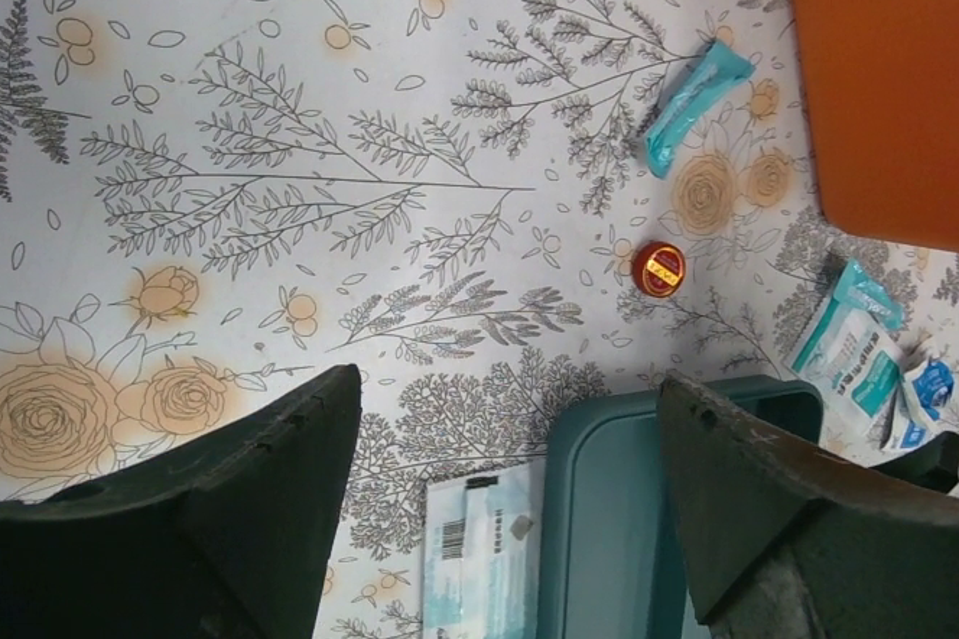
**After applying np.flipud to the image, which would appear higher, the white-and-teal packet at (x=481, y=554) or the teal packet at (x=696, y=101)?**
The white-and-teal packet

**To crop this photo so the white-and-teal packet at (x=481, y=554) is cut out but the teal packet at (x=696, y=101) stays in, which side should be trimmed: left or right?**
Left

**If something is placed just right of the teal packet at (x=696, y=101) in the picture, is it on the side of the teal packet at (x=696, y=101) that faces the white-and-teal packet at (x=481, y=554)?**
No

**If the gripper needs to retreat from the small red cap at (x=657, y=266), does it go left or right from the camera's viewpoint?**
Left

